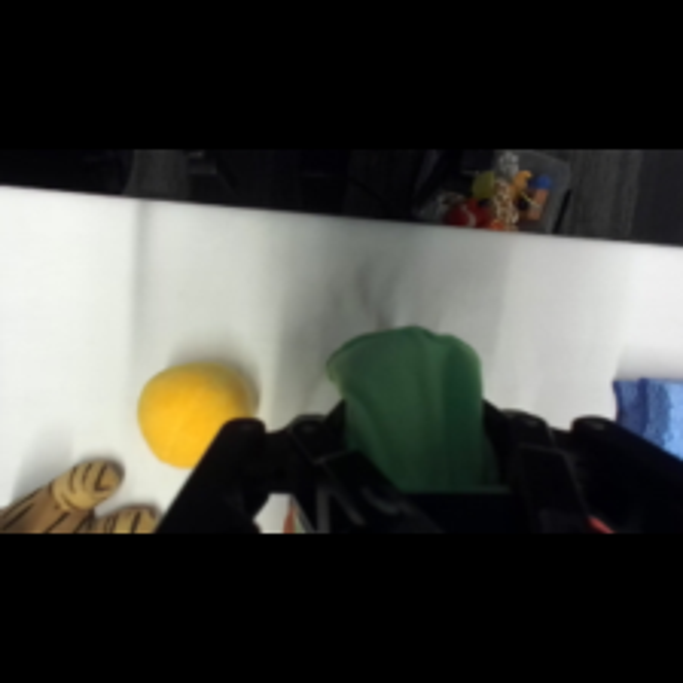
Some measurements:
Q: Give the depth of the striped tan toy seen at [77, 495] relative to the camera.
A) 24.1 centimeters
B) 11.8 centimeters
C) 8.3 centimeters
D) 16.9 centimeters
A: A)
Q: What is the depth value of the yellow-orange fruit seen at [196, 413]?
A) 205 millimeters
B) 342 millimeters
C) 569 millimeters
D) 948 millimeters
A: A)
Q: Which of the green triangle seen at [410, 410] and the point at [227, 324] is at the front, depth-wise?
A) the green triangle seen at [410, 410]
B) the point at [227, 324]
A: A)
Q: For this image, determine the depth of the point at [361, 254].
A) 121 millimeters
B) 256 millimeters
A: B)
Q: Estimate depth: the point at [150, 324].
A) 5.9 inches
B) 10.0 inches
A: B)
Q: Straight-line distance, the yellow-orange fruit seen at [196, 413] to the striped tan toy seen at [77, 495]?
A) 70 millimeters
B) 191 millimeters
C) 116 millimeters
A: C)
